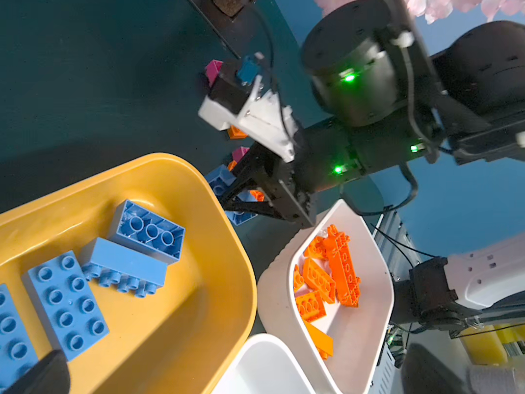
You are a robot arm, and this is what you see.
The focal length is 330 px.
Which way the orange brick at (318,280) moves to reach the light-blue plastic brick at (122,268), left or right in the image: left.
the light-blue plastic brick at (122,268) is the destination; in depth from the camera, the orange brick at (318,280) goes closer
